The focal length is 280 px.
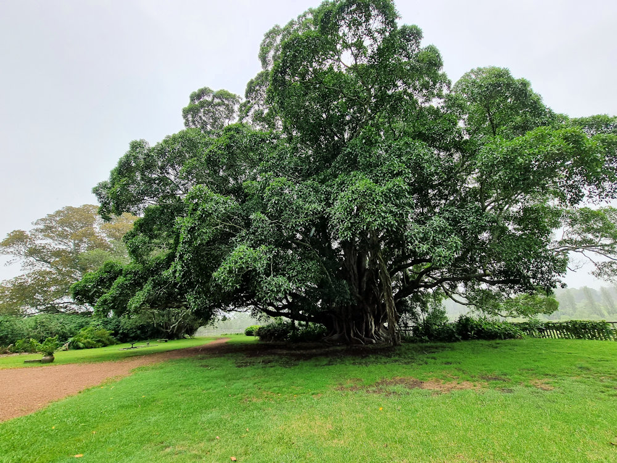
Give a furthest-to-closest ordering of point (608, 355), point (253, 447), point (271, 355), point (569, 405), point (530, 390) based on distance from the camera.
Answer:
1. point (271, 355)
2. point (608, 355)
3. point (530, 390)
4. point (569, 405)
5. point (253, 447)

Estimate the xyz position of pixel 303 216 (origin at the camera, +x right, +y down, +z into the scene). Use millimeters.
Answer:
(-134, -371, 7117)

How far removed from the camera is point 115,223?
96.7 ft

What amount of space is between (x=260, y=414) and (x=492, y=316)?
14120mm

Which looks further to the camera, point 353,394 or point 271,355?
point 271,355

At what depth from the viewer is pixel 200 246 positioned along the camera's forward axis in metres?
7.55

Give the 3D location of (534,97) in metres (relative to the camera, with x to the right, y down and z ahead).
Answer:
(6.75, -4.00, 8.32)

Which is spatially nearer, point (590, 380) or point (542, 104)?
point (590, 380)

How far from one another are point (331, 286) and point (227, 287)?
3.51m

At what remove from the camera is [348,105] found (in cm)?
883

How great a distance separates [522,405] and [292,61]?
9314mm

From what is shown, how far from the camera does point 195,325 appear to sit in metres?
24.2

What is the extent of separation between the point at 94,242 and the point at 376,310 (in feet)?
86.6

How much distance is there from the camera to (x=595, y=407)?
388 cm

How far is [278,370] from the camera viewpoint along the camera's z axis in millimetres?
7570

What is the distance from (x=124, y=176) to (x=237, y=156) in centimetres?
457

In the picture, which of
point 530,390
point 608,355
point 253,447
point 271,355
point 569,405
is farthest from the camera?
point 271,355

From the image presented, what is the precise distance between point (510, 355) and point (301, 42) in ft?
35.4

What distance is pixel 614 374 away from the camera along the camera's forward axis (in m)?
5.59

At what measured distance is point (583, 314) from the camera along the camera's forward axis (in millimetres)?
66125

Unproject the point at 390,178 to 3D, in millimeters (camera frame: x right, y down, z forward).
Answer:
(2024, -1321, 6883)

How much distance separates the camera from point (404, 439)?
3.20 metres

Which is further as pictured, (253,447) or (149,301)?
(149,301)
